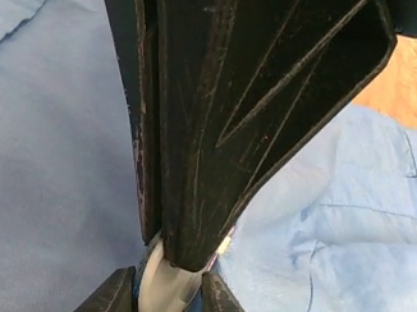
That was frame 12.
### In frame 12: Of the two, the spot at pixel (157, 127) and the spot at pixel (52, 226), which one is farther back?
the spot at pixel (52, 226)

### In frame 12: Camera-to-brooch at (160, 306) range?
roughly 135 mm

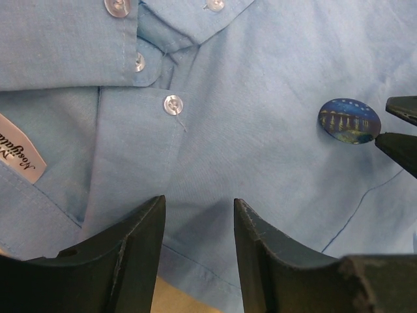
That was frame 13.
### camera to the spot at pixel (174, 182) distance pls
roughly 152 mm

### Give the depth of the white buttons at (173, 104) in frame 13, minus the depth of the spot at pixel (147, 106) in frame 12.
32 mm

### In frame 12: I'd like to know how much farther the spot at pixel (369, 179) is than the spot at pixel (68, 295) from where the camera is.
roughly 123 mm

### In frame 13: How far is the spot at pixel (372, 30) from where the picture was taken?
roughly 205 mm

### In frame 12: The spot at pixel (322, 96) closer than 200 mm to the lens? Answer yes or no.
yes

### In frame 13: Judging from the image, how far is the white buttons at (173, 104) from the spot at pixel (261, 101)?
roughly 60 mm

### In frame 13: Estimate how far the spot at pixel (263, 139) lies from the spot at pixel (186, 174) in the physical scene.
roughly 58 mm

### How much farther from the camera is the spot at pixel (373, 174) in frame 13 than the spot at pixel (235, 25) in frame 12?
105 mm

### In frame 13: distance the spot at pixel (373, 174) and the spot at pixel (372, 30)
roughly 118 mm

